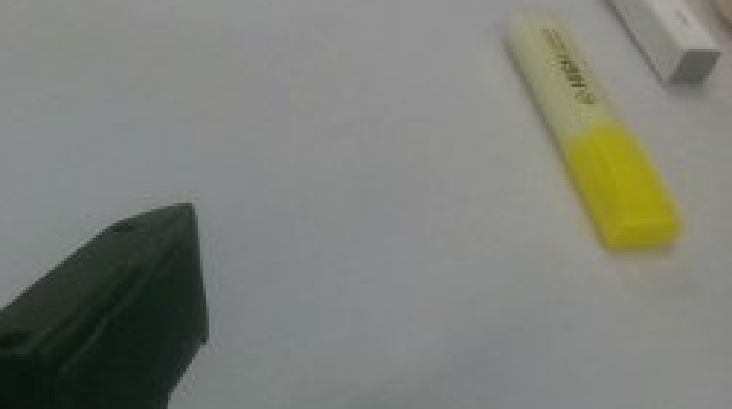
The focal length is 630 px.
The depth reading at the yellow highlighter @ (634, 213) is 18.6 cm.
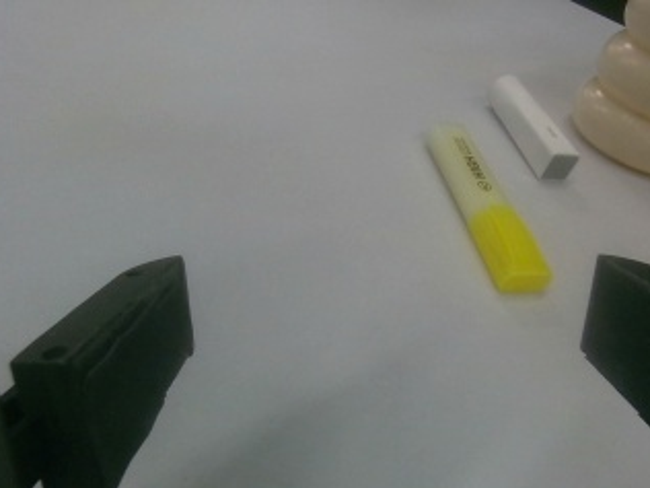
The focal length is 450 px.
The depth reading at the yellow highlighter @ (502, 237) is 19.6 cm.
